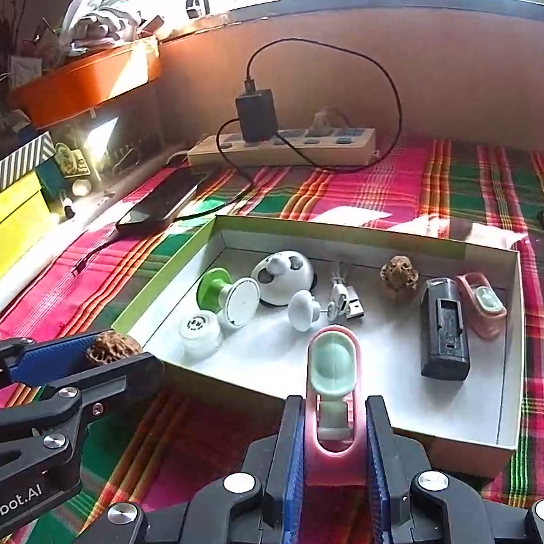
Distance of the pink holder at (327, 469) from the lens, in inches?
Approx. 4.0in.
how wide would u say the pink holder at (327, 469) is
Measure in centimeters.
Approx. 1.7cm.
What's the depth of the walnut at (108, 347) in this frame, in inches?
Approx. 5.6in.
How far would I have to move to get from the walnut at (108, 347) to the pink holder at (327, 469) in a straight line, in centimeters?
Approx. 10.5cm.
